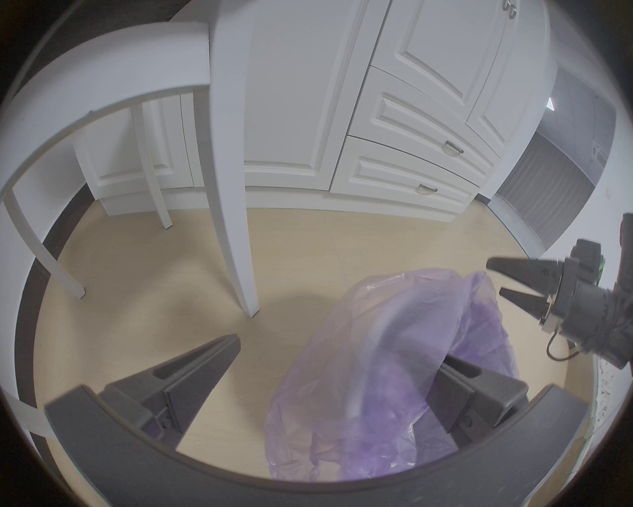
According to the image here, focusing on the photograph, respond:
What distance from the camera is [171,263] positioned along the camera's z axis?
34.3cm

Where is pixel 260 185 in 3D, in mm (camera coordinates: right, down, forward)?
(-160, -197, 455)

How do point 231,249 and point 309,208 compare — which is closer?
point 231,249

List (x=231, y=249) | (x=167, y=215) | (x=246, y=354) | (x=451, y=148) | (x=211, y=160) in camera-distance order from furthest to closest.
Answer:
1. (x=451, y=148)
2. (x=167, y=215)
3. (x=246, y=354)
4. (x=231, y=249)
5. (x=211, y=160)

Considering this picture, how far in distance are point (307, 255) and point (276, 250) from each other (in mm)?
82

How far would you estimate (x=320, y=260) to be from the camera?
45.3cm

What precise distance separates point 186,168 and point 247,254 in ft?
1.257

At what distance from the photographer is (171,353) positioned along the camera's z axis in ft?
0.762

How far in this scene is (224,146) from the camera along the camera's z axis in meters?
0.090

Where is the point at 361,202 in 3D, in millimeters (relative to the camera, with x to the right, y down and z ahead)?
(164, -186, 597)

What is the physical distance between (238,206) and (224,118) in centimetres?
6.9

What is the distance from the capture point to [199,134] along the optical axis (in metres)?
0.082

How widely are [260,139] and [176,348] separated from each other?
48.6 cm

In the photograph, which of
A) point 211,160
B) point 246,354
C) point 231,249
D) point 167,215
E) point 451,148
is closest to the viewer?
point 211,160

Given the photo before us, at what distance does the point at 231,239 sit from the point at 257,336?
23.0 cm

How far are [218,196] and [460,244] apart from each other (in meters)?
0.986

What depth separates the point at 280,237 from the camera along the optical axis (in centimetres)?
47.2

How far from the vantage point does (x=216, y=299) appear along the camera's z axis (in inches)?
12.77

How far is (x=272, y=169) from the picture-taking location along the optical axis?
42.7 cm

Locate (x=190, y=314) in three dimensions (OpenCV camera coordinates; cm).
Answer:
(-25.8, 12.2, 29.0)

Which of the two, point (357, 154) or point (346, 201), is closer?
point (357, 154)

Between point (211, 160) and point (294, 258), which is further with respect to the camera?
point (294, 258)

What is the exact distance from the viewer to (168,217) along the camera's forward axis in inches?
15.07
